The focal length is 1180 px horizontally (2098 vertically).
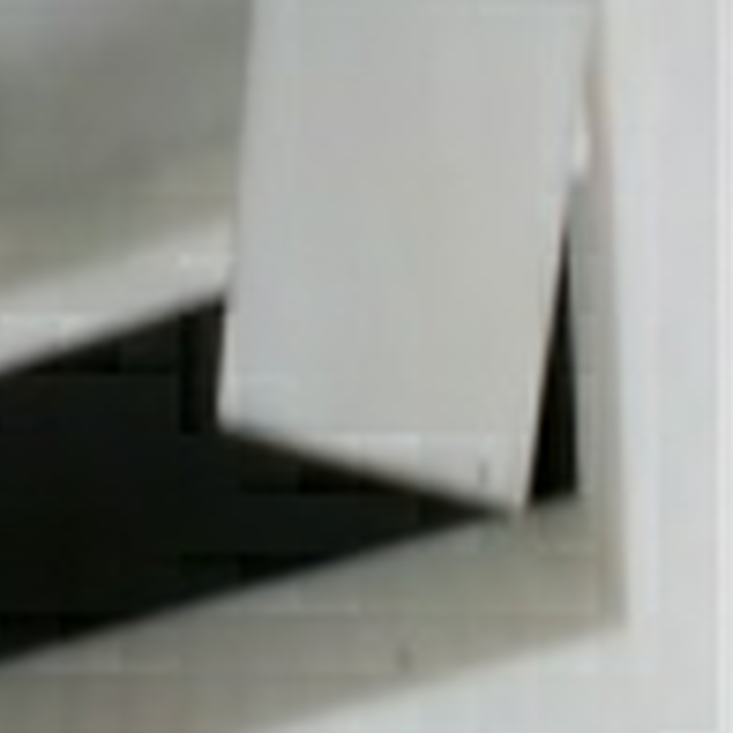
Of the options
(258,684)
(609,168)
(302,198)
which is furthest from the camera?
(258,684)

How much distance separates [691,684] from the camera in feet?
0.68

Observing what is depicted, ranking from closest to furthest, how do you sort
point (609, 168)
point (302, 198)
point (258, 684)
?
point (302, 198)
point (609, 168)
point (258, 684)

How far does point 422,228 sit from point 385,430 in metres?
0.01

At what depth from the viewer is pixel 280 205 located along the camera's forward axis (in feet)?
0.35

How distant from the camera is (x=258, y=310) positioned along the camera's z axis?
0.357 ft

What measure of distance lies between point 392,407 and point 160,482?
11.6 centimetres

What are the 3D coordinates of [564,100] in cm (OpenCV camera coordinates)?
(1.7, -1.3, 10.5)

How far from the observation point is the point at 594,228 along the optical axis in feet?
0.62

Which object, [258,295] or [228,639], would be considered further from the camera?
[228,639]

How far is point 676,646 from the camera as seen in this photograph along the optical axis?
0.669 ft

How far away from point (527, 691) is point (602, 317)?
0.04 meters

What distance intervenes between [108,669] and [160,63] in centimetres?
6.4

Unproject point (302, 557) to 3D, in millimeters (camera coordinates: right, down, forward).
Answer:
(-12, 20, 224)

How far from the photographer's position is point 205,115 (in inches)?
7.86

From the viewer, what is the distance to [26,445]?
214 millimetres

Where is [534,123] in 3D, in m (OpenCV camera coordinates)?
(0.015, -0.012, 0.105)

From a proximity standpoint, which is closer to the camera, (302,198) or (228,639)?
(302,198)

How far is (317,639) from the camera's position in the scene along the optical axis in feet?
0.70

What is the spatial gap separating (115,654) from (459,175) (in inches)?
5.19

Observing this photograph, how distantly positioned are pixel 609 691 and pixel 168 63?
0.10m

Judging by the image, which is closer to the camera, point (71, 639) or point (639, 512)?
point (639, 512)

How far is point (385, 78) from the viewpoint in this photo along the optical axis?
10.4 cm
